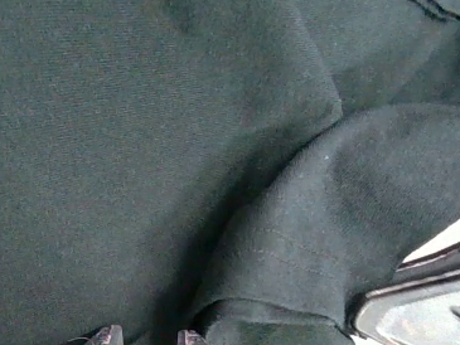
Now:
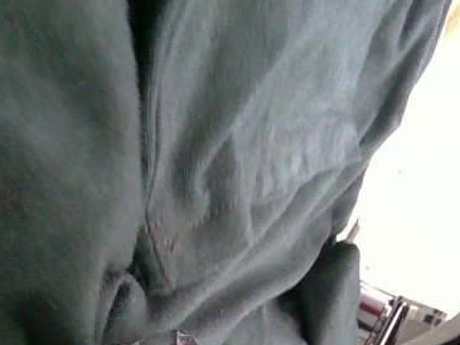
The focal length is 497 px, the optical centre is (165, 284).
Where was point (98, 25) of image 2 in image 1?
out of view
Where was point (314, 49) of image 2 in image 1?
out of view
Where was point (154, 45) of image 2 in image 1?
out of view
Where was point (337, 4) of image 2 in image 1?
out of view
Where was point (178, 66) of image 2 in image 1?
out of view
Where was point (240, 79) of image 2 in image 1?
out of view
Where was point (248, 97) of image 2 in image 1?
out of view
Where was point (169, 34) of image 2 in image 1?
out of view
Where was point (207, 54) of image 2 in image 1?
out of view
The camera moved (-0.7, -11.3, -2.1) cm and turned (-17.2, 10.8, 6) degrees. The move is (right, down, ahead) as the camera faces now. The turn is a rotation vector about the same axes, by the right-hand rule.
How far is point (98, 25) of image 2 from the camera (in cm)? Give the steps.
Same point in image 1: out of view, so can't triangulate
Depth by eye: about 11.1 cm
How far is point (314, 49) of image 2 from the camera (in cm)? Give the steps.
Same point in image 1: out of view, so can't triangulate
Depth by eye: about 17.5 cm
